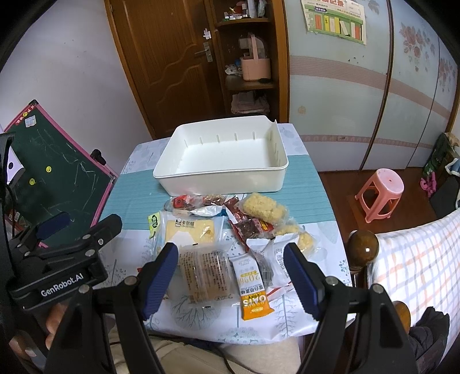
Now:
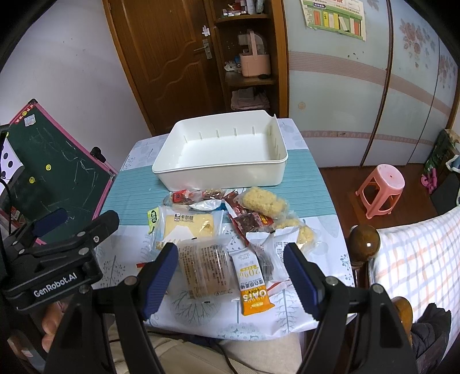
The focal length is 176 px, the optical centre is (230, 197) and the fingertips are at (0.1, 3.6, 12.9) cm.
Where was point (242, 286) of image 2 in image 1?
[242, 292]
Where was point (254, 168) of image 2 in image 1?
[255, 174]
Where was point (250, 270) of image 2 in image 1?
[250, 276]
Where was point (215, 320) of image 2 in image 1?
[215, 324]
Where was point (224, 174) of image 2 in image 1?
[225, 180]
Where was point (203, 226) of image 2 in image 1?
[203, 232]
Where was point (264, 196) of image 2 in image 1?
[265, 202]
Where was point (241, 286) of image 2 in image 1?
[241, 292]
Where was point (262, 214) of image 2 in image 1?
[262, 220]
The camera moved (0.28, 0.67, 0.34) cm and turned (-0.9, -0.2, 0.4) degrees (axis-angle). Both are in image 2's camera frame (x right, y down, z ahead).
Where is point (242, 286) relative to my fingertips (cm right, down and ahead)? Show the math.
In image 1: (242, 292)
Lens distortion: too large to triangulate
Depth ≈ 26.4 cm
Right of the camera ≈ 2.0 cm
Down from the camera ≈ 14.7 cm
Offset = (right, down, depth) − fingertips = (2.0, 14.7, 26.4) − (0.1, 3.6, 12.9) = (1.9, 11.1, 13.5) cm
Between the fingers? no
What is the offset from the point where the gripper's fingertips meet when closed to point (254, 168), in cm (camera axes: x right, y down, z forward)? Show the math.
In image 1: (255, 174)
Lens distortion: small
With the camera's turn undone = (255, 174) rotated by (0.9, 0.2, -0.4) degrees = (256, 171)
Parallax in y = 171 − 168 = 3 px, too small to triangulate
Depth ≈ 35.5 cm
Right of the camera ≈ 4.9 cm
Down from the camera ≈ -6.1 cm
Offset = (right, down, depth) − fingertips = (4.9, -6.1, 35.5) − (0.1, 3.6, 12.9) = (4.8, -9.7, 22.6) cm
Between the fingers? no
